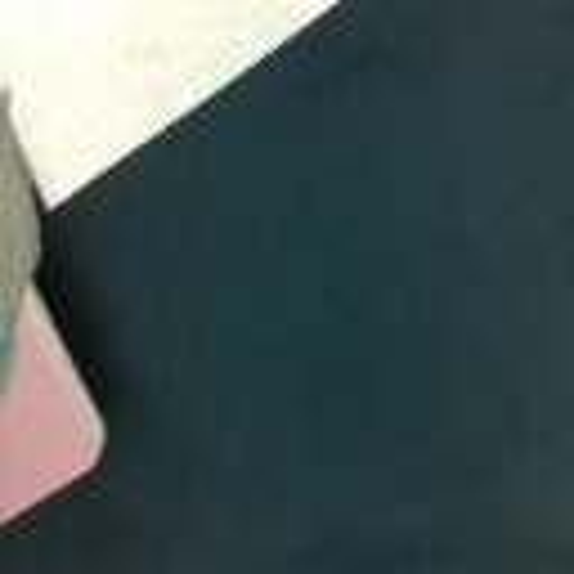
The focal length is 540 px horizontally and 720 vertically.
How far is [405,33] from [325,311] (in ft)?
0.35

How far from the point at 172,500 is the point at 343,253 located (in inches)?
5.82

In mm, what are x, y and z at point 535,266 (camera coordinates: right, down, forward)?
(125, -10, 275)

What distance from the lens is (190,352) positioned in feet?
0.95

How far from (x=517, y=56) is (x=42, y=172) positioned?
224 millimetres

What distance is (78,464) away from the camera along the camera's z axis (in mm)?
281

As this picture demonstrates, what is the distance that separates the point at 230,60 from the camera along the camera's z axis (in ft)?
0.82

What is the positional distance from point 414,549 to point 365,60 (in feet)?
0.69

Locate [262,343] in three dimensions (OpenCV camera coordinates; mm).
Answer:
(-13, 20, 289)

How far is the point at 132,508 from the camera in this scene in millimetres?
320

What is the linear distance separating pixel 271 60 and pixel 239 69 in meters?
0.01

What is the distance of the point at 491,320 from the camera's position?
284 millimetres

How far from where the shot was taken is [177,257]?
0.906 ft

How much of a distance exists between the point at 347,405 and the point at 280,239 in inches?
3.16

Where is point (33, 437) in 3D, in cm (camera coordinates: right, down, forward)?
(-12.7, 5.5, 27.7)

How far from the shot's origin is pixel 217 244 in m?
0.27

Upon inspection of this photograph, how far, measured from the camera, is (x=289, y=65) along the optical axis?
0.25 meters

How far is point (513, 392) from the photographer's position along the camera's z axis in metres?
0.29
